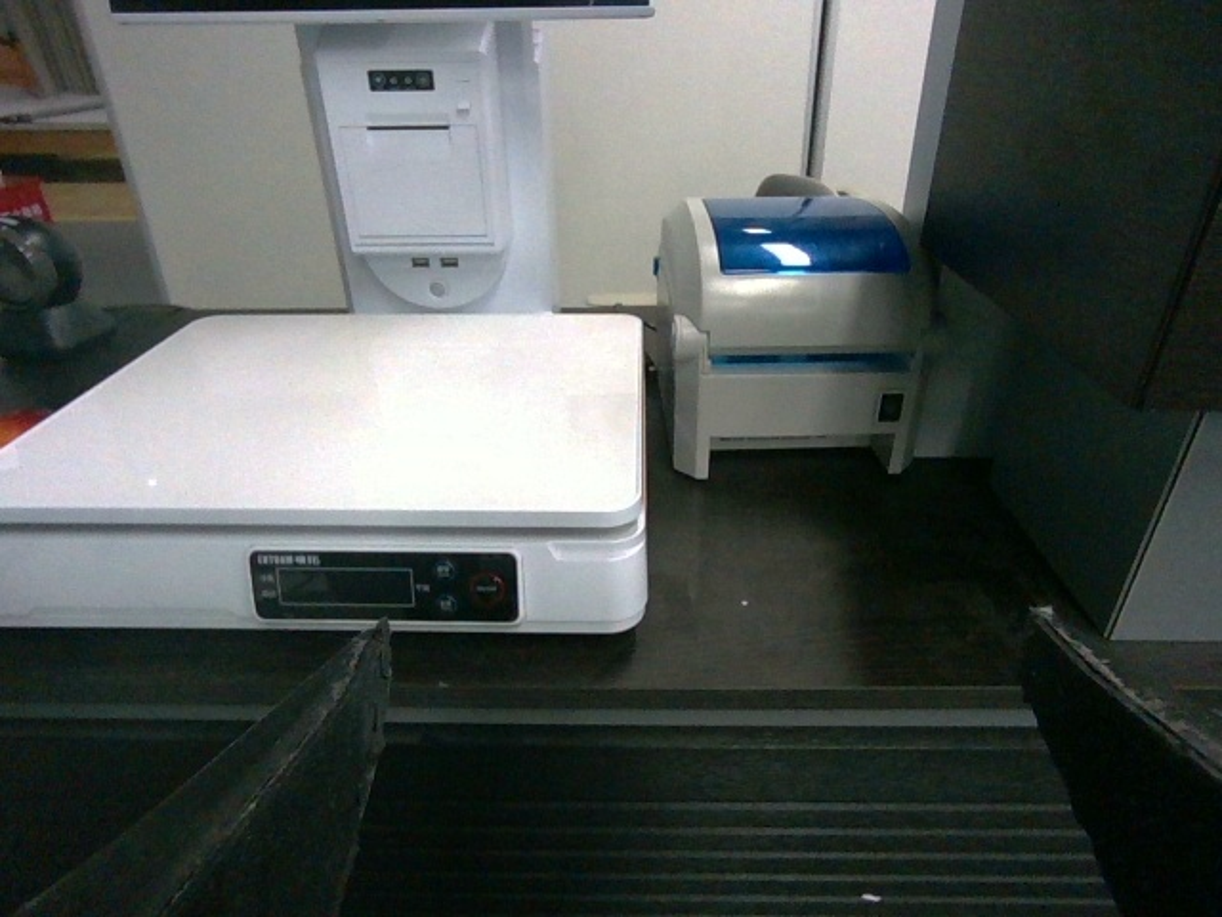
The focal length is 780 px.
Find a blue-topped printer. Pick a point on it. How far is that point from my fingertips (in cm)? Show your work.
Where the fingertips would meet: pixel (699, 649), depth ~ 10.1 cm
Blue-topped printer: pixel (795, 300), depth ~ 49.0 cm
Forward = object depth - fingertip depth = 49.0 - 10.1 = 38.9 cm
Right of the fingertips ~ 9.5 cm
Down from the fingertips ~ -13.2 cm
Total distance = sqrt(forward**2 + right**2 + down**2) = sqrt(38.9**2 + 9.5**2 + (-13.2)**2) = 42.2 cm
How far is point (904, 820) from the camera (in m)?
0.42
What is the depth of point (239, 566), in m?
0.37
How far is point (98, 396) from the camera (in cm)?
47.8
